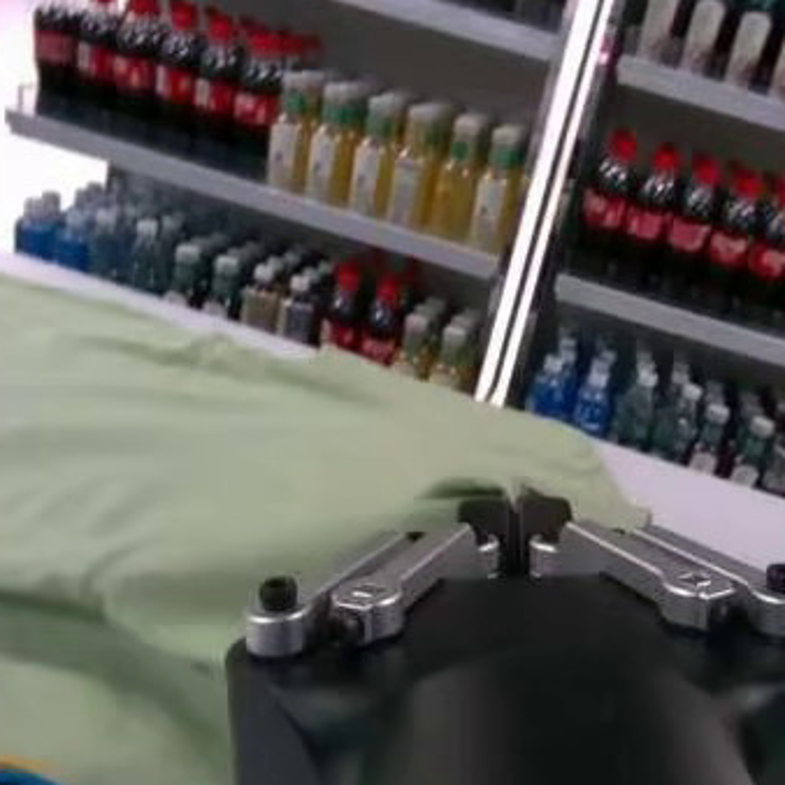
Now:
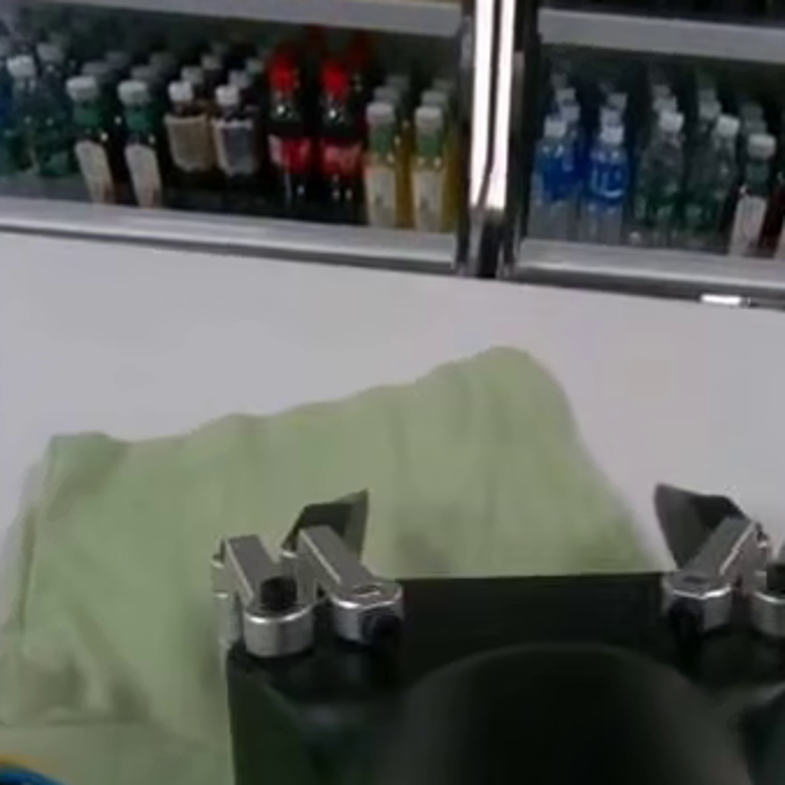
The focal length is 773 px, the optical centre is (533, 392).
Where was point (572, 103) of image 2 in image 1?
[571, 349]
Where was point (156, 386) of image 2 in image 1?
[276, 404]
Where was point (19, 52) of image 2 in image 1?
[147, 217]
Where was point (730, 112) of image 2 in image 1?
[696, 382]
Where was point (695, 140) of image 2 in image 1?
[666, 398]
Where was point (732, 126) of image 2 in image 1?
[696, 393]
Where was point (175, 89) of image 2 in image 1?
[260, 269]
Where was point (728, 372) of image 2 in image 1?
[626, 483]
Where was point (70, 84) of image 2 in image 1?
[179, 249]
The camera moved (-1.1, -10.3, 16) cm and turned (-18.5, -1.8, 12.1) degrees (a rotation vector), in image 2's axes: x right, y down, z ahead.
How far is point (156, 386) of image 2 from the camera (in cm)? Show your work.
Same point in image 1: (276, 404)
Lens distortion: small
Corrected for the turn = (276, 404) rotated by (18.5, 1.8, -12.1) degrees = (275, 204)
Disparity in y = 204 - 386 = -182 px
Pixels from centre = 204 - 392 = -188 px
Depth = (focal length * move down - pixels from centre * move ahead) / disparity = (773 * (-10.3) - (-188) * 16) / (-182) = (-7961.9 - (-3008)) / (-182) = -4953.9 / (-182) = 27.2 cm
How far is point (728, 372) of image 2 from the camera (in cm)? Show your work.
Same point in image 1: (626, 483)
Lens distortion: small
Corrected for the turn = (626, 483) rotated by (18.5, 1.8, -12.1) degrees = (643, 207)
Disparity in y = 207 - 372 = -165 px
Pixels from centre = 207 - 392 = -185 px
Depth = (focal length * move down - pixels from centre * move ahead) / disparity = (773 * (-10.3) - (-185) * 16) / (-165) = (-7961.9 - (-2960)) / (-165) = -5001.9 / (-165) = 30.3 cm
